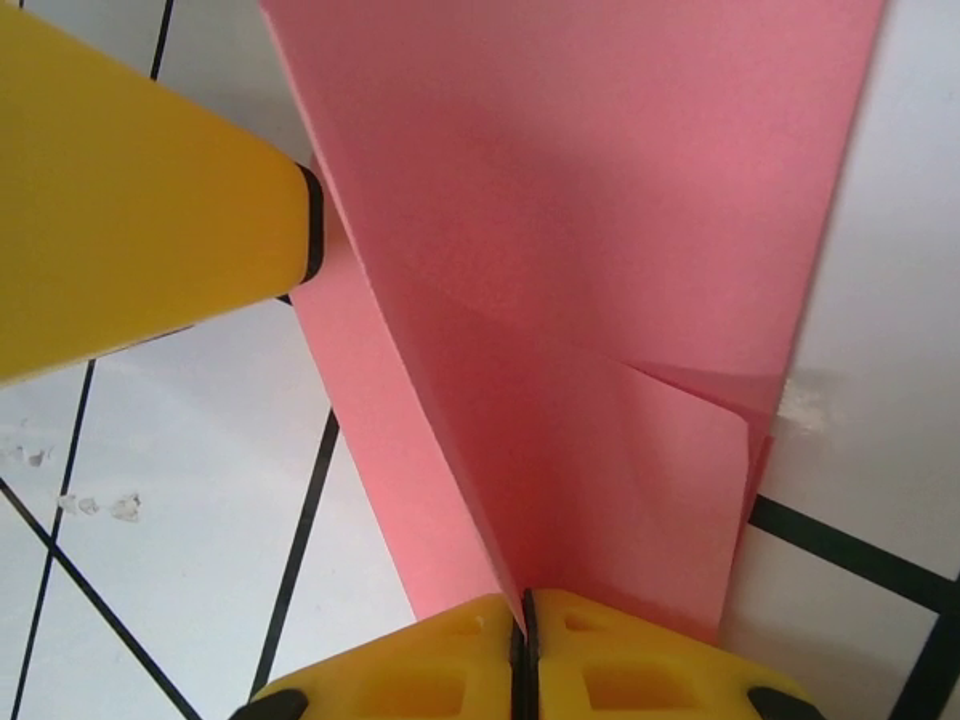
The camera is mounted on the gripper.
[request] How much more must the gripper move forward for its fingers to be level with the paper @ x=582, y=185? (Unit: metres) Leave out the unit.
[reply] 0.028
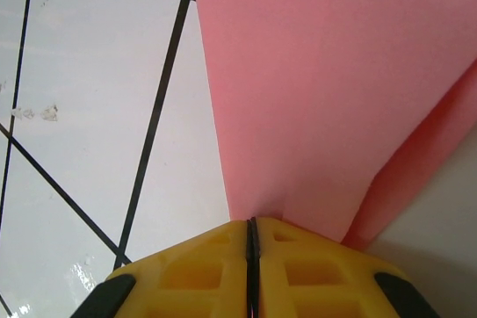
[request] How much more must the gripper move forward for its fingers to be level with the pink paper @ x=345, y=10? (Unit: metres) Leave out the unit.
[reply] 0.007
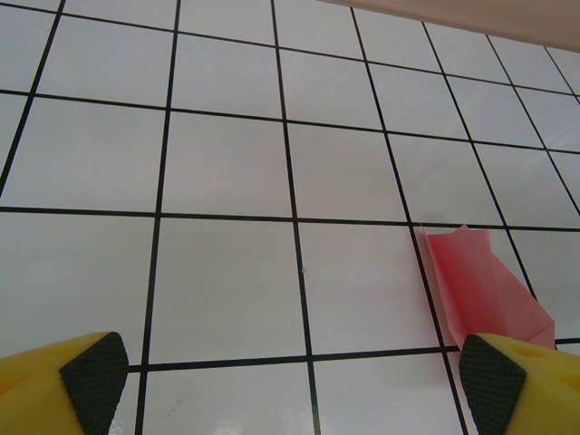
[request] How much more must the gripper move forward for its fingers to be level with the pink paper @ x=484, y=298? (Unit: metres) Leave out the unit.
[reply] 0.148
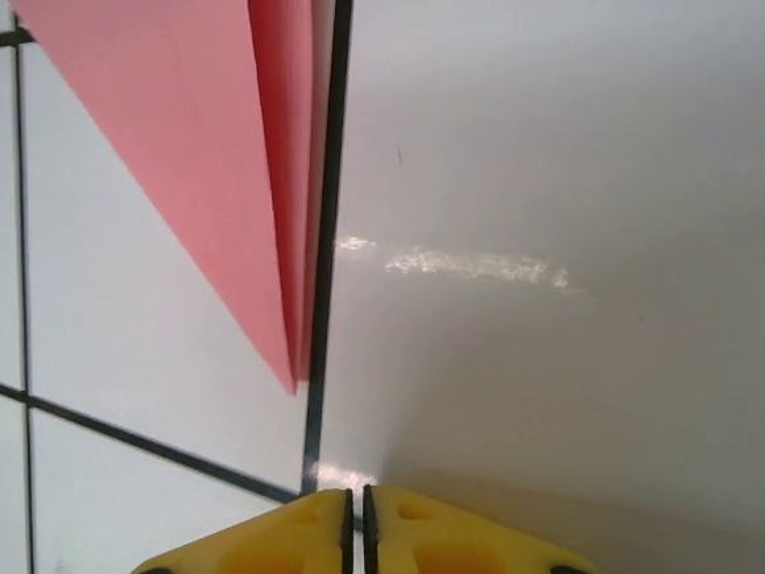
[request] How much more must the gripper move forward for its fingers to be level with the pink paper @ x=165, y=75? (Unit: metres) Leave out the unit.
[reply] 0.057
